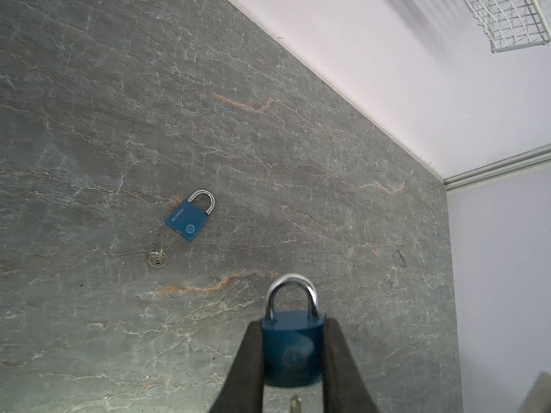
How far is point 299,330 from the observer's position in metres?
0.083

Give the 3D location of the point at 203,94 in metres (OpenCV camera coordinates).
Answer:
(-0.107, -0.158, 0.354)

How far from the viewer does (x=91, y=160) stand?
10.55 inches

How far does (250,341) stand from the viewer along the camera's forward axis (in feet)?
0.264

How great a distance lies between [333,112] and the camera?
501 mm

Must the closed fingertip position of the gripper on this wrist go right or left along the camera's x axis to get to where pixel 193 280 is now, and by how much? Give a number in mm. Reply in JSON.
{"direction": "left", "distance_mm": 103}

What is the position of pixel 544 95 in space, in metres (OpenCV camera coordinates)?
(0.568, -0.218, 0.454)

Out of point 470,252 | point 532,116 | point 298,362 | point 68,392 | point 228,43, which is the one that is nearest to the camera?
point 298,362

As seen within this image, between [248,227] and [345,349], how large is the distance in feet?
0.893

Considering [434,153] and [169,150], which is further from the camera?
[434,153]

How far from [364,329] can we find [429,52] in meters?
0.515

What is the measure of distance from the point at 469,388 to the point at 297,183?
0.586m

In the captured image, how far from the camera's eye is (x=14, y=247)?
0.738 ft

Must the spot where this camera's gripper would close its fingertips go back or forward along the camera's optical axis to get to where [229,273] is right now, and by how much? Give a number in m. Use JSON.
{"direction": "forward", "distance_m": 0.218}

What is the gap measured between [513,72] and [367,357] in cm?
58.9

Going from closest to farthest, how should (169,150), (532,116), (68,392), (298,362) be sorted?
(298,362) < (68,392) < (169,150) < (532,116)

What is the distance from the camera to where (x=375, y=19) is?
16.61 inches

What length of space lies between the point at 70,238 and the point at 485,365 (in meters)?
0.780

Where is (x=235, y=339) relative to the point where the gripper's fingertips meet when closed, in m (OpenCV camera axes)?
(-0.054, 0.106, 0.201)

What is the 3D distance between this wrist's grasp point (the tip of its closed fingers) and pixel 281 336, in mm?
14

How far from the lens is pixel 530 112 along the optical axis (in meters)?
0.490

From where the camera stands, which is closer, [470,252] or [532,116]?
[532,116]

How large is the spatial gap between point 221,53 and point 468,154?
2.267 feet

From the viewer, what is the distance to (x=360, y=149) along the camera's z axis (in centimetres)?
51.8

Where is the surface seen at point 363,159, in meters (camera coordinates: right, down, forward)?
(0.200, -0.099, 0.515)

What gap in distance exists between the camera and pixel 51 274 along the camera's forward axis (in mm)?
232

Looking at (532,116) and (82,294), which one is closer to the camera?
(82,294)
